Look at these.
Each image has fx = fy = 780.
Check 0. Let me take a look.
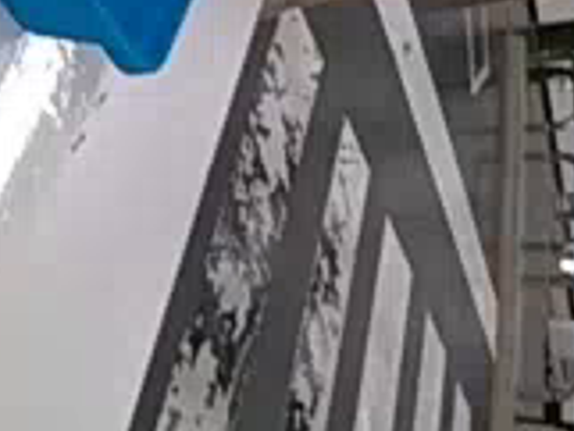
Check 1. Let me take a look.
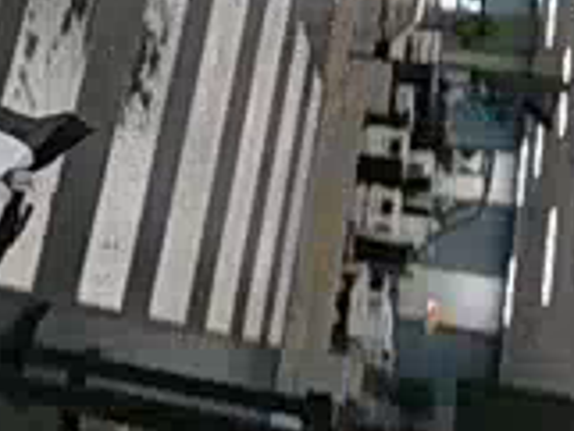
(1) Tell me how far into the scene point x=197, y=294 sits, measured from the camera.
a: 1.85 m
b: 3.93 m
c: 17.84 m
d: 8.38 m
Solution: b
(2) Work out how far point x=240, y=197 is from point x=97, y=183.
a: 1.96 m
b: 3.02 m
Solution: a
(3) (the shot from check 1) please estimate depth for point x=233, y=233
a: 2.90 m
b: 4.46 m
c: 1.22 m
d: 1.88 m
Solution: b
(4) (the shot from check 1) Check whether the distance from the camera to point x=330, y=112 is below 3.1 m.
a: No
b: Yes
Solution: a
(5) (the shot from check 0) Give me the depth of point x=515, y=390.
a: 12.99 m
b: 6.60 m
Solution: b
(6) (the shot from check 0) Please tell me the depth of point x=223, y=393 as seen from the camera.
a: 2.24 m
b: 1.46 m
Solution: a
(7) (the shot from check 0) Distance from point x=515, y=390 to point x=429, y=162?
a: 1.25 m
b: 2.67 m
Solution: b
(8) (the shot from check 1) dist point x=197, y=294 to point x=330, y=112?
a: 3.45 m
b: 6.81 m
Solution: a
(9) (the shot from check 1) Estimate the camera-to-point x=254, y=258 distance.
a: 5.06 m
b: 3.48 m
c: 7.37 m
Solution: a
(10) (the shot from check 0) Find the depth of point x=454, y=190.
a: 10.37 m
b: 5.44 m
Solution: b
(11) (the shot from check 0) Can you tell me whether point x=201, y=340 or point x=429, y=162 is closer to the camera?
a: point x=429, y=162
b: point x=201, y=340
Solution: b
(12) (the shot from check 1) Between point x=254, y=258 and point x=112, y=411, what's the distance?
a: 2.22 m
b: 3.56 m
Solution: b
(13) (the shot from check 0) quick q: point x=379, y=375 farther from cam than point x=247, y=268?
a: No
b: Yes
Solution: b
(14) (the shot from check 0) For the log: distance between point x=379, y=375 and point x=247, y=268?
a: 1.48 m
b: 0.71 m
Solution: a
